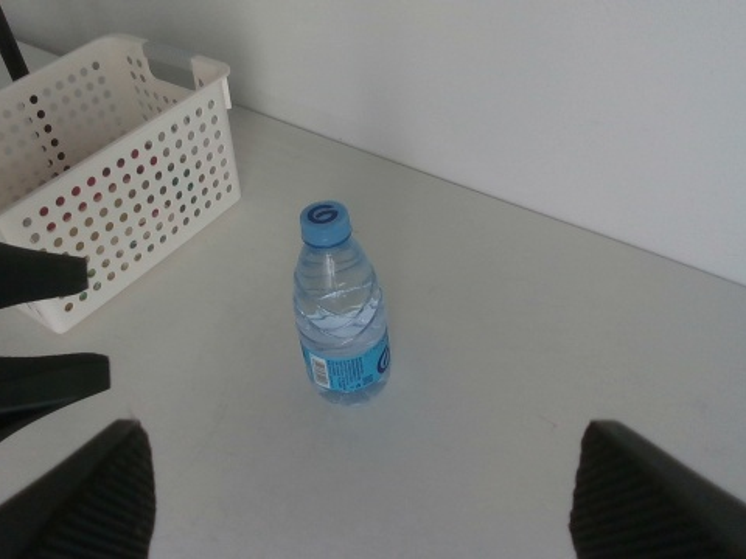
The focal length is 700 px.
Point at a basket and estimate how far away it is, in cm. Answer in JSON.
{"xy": [78, 168], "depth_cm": 55.0}
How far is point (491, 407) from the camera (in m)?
0.508
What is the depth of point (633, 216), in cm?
60.5
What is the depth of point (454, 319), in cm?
57.9
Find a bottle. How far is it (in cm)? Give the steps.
Pixel: (341, 319)
Edge pixels: (296, 312), (381, 293)
Size in pixels = √((381 - 296)² + (312 - 293)²) = 87 px
Physical size ≈ 5.8 cm
Depth = focal length · physical size / size in pixels = 700 · 5.8 / 87 = 46.7 cm
